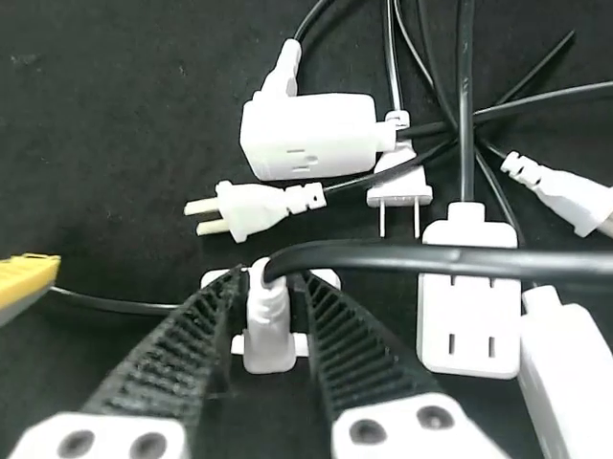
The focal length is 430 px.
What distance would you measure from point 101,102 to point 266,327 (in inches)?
5.83

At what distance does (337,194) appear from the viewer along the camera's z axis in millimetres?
175

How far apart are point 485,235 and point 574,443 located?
6.2 cm

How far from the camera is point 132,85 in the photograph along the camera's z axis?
0.205m

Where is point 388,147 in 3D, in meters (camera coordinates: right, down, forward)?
(0.033, -0.028, 0.163)

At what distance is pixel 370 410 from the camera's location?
78mm

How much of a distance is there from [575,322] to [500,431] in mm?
45

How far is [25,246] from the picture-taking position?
19.0 centimetres

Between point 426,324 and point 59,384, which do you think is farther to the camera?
point 59,384

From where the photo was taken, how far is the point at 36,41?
223 millimetres

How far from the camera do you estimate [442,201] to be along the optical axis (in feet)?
0.551

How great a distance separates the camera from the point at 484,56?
7.19 inches

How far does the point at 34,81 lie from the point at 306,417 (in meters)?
0.202

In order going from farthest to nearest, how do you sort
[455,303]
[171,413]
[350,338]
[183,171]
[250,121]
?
[183,171] → [250,121] → [455,303] → [350,338] → [171,413]

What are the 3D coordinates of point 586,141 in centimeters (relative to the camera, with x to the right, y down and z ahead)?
(10.9, -3.1, 16.6)

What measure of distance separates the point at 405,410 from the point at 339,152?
0.337 feet

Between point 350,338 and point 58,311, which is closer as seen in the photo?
point 350,338

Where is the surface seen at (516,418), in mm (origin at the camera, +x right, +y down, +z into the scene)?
(71, 65, 144)

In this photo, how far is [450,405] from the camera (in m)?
0.079

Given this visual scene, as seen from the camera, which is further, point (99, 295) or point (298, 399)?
point (99, 295)

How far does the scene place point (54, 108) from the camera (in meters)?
0.208

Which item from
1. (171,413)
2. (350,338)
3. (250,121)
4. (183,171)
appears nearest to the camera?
(171,413)

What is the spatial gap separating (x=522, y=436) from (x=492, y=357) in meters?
0.034
